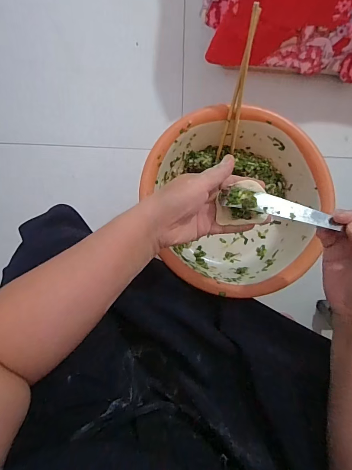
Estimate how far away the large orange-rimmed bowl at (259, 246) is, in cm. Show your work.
Edge pixels: (139, 199), (335, 199)
True size ≈ 32.7 cm
Size in the image = 335 - 139 = 196 px
Focal length ≈ 310 px
Depth = focal length * true size / size in the image = 310 * 32.7 / 196 = 51.7 cm
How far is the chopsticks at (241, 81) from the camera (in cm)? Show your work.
Edge pixels: (258, 1), (219, 160)
True size ≈ 23.8 cm
Size in the image = sqrt((258 - 219)^2 + (160 - 1)^2) = 164 px
Depth = focal length * true size / size in the image = 310 * 23.8 / 164 = 45.0 cm
